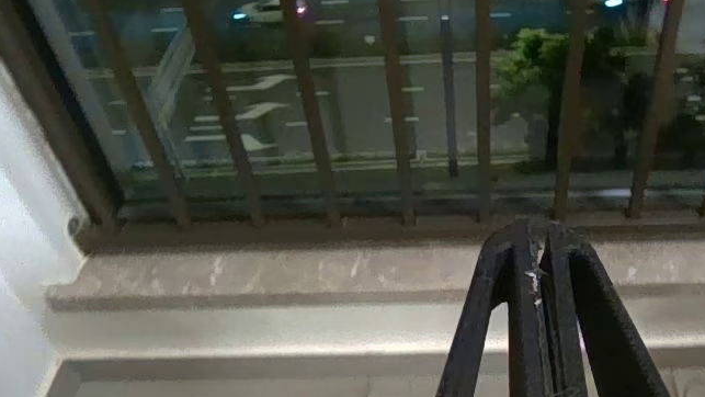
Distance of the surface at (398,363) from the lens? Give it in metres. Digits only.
1.32

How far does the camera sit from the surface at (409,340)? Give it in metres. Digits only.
1.28

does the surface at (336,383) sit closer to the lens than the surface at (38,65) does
No.

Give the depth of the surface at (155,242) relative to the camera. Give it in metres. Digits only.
1.25

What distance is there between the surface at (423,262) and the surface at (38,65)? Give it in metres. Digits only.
0.63

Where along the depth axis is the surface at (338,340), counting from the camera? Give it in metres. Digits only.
1.31

